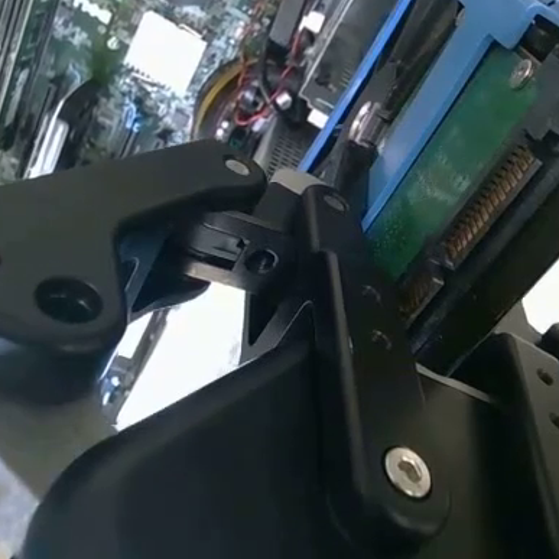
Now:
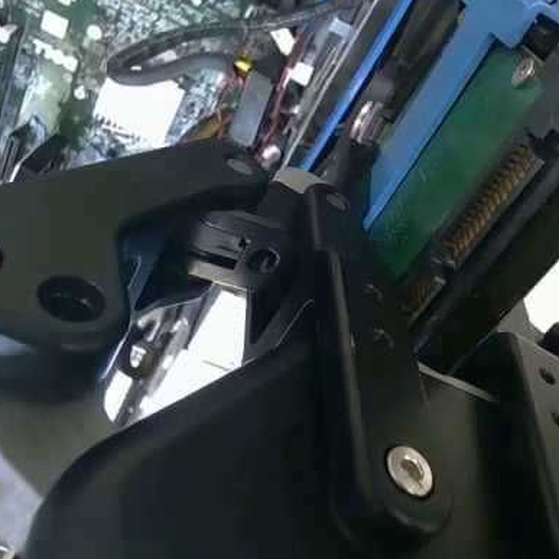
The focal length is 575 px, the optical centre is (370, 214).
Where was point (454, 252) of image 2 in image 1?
moved
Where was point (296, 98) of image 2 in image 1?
[309, 43]
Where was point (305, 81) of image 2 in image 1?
[317, 29]
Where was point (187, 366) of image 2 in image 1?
hidden
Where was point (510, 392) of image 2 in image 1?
on the gripper
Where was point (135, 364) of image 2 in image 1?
hidden
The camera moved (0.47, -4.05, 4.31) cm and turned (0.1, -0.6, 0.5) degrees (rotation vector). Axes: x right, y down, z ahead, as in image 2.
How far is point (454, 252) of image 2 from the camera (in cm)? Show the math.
In image 1: it moved, so can't triangulate
Estimated depth ≈ 11.1 cm
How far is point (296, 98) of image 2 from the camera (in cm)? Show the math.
In image 1: (309, 43)
Lens distortion: small
With the camera's turn undone = (309, 43) rotated by (-0.1, 0.6, -0.5) degrees = (314, 45)
Parallax in y = 45 - 98 = -53 px
Pixels from centre = 45 - 214 = -169 px
Depth = (focal length * move down - pixels from centre * move ahead) / parallax = (575 * (-4.05) - (-169) * 4.31) / (-53) = (-2328.75 - (-728.39)) / (-53) = -1600.36 / (-53) = 30.2 cm
